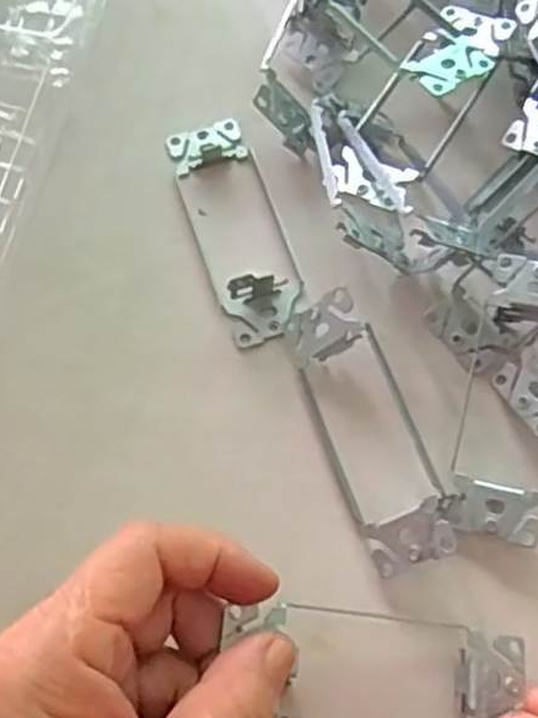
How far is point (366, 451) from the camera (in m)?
0.286
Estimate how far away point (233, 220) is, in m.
0.320
